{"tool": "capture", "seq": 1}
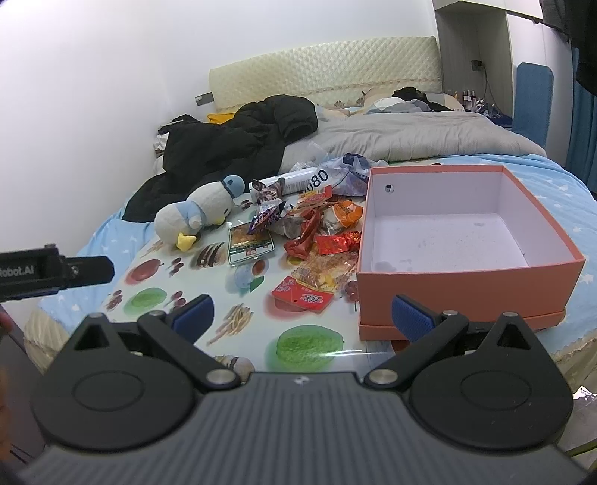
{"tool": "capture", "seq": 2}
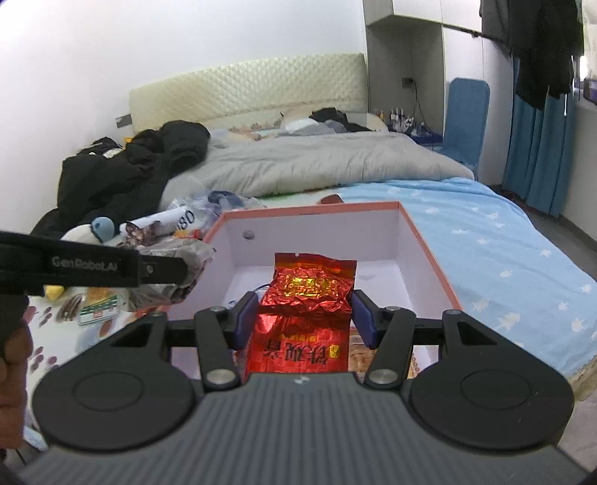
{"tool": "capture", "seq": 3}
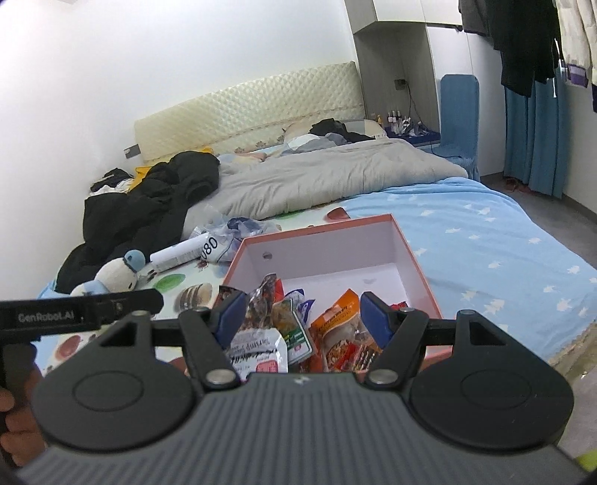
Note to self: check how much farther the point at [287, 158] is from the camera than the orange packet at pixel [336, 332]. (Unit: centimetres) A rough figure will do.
85
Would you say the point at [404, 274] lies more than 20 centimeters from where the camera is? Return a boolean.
True
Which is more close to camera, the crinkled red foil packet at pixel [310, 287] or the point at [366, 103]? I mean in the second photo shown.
crinkled red foil packet at pixel [310, 287]
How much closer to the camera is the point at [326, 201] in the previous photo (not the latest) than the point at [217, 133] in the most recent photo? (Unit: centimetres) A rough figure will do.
117
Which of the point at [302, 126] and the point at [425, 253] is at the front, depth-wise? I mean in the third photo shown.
point at [425, 253]
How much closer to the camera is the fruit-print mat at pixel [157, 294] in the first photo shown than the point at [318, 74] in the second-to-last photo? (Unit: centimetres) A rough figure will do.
125
